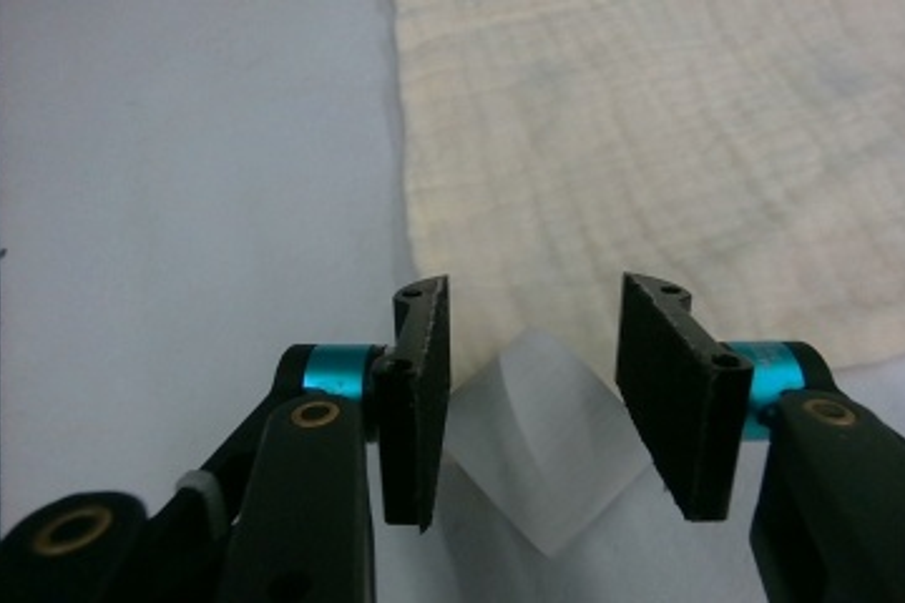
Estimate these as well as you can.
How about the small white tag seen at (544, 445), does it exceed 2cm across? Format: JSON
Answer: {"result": true}
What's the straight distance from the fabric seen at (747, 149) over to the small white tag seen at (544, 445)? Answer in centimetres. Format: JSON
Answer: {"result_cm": 9.6}
